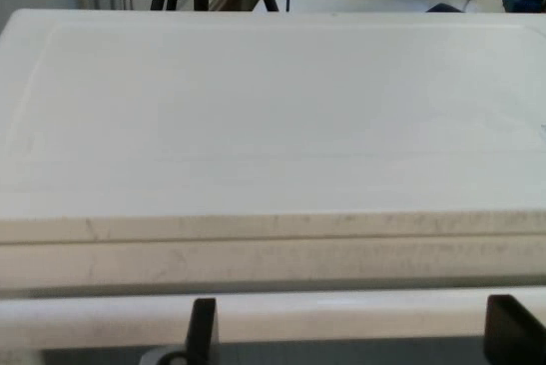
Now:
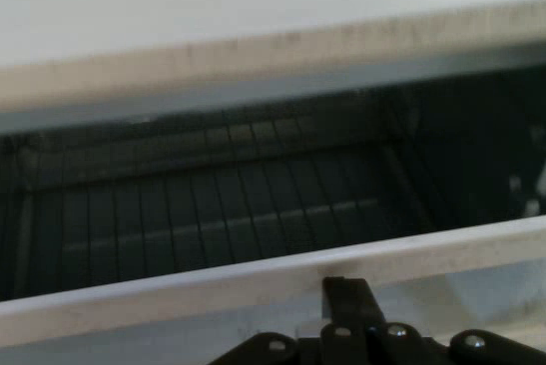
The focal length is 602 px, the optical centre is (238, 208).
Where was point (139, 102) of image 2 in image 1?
[233, 249]
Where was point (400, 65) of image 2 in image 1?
[424, 244]
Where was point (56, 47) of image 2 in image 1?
[183, 206]
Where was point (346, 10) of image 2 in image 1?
[388, 202]
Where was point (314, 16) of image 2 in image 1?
[365, 204]
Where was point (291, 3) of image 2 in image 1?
[349, 191]
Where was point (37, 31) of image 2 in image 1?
[168, 191]
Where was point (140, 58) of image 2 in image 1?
[240, 220]
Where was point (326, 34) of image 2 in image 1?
[373, 218]
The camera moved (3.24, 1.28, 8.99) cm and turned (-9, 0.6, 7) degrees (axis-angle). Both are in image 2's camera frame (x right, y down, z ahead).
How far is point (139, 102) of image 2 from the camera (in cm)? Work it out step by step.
Match in image 1: (233, 249)
Lens distortion: small
Without the rotation = (233, 249) rotated by (9, -0.6, -7) degrees = (226, 155)
Parallax in x = 226 - 139 = 87 px
Pixels from centre = 226 - 238 = -12 px
Depth = (focal length * move right - pixels from centre * move ahead) / parallax = (602 * 3.24 - (-12) * 8.99) / 87 = (1950.48 - (-107.88)) / 87 = 2058.36 / 87 = 23.7 cm
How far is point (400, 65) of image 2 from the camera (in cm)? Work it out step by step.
Match in image 1: (424, 244)
Lens distortion: small
Without the rotation = (424, 244) rotated by (9, -0.6, -7) degrees = (415, 127)
Parallax in y = 127 - 65 = 62 px
Pixels from centre = 127 - 208 = -81 px
Depth = (focal length * move down - pixels from centre * move ahead) / parallax = (602 * 1.28 - (-81) * 8.99) / 62 = (770.56 - (-728.19)) / 62 = 1498.75 / 62 = 24.2 cm
